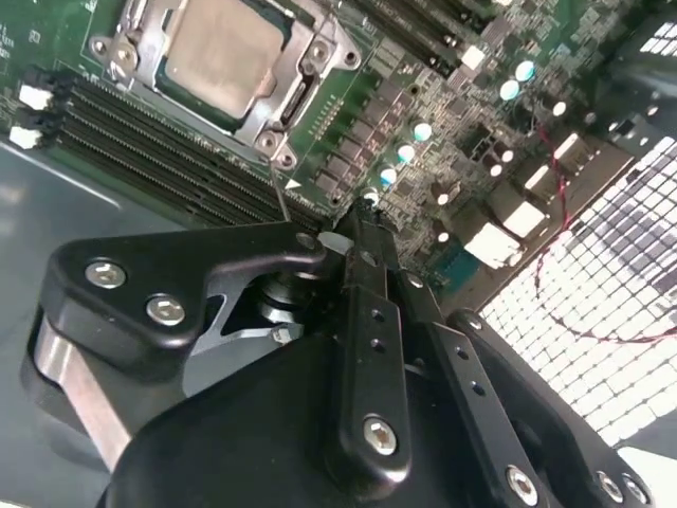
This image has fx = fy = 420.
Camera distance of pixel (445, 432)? It's roughly 7.6 cm from the lens.
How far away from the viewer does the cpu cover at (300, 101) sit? Roughly 19.1 cm.
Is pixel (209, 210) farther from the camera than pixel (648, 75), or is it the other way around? The more distant is pixel (209, 210).
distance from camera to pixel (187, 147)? That's 20.4 cm.
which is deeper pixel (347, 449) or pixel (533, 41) Looks like pixel (533, 41).
